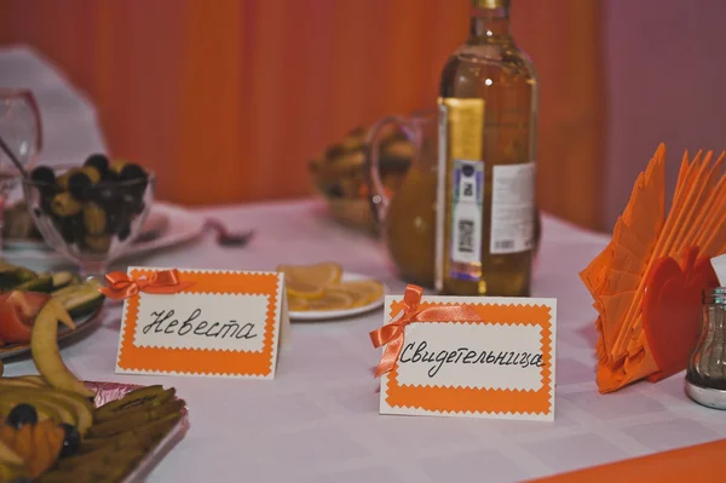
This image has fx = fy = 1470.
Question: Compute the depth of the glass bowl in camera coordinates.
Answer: 112.1 centimeters

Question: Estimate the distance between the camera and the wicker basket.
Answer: 142.1 centimeters

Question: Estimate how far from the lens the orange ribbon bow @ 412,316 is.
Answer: 94.8 centimeters

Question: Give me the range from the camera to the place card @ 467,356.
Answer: 94.4 centimeters

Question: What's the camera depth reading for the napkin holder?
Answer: 98.9 centimeters

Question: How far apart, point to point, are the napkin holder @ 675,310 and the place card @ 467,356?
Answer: 15.2 centimeters

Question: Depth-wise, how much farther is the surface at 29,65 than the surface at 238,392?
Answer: 79.8 centimeters

